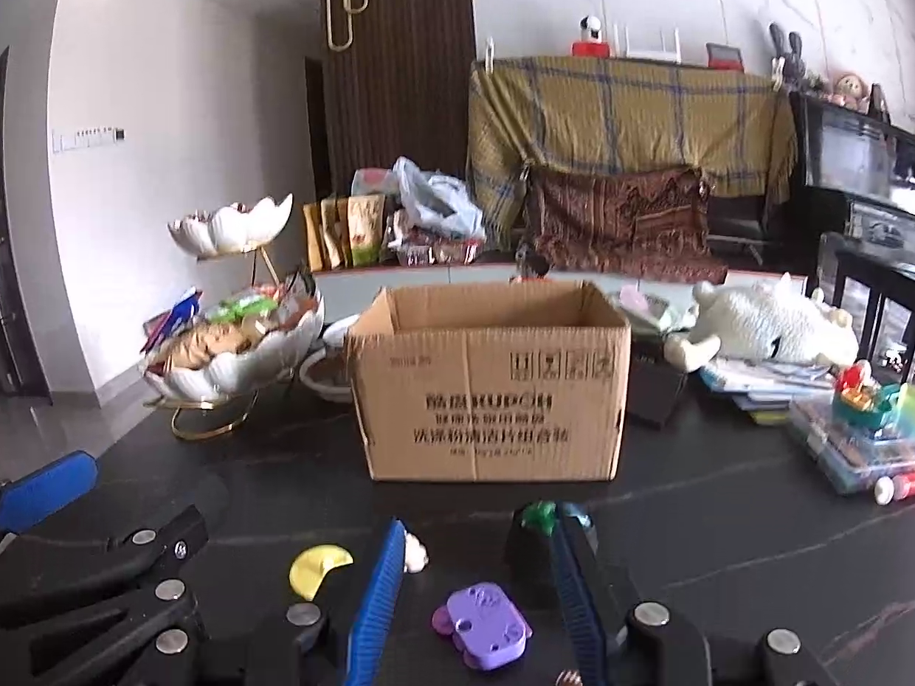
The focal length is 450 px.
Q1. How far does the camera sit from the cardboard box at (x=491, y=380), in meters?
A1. 0.364 m

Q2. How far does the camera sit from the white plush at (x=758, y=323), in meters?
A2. 0.511 m

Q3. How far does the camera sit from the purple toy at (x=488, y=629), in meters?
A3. 0.252 m

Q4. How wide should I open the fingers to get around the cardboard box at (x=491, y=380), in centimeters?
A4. 22.9 cm

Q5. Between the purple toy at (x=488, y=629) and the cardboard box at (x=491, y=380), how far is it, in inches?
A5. 7.6 in

